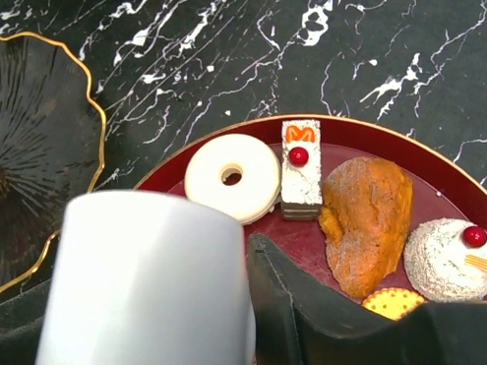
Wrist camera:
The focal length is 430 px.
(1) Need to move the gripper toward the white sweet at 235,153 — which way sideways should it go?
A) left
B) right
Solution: B
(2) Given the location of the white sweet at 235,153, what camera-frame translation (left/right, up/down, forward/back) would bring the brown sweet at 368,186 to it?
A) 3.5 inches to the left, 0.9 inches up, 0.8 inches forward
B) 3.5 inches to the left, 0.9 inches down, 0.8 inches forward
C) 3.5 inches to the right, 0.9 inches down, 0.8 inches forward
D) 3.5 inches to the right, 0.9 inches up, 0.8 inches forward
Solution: A
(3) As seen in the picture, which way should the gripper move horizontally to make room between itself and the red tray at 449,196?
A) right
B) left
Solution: B
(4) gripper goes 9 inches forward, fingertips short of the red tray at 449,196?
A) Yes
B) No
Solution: B
